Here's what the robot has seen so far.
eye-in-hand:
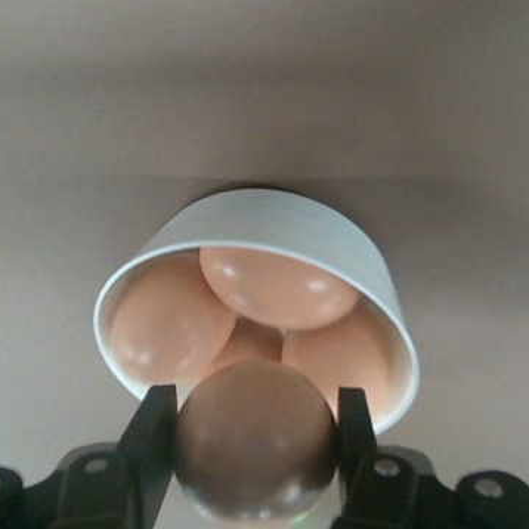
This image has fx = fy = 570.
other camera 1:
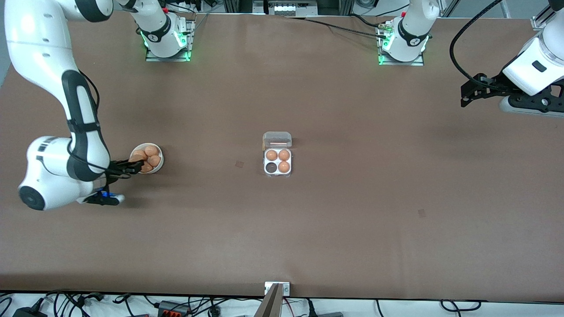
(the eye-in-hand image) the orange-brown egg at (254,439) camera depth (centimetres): 13.5
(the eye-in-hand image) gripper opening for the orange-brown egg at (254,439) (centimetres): 4.1
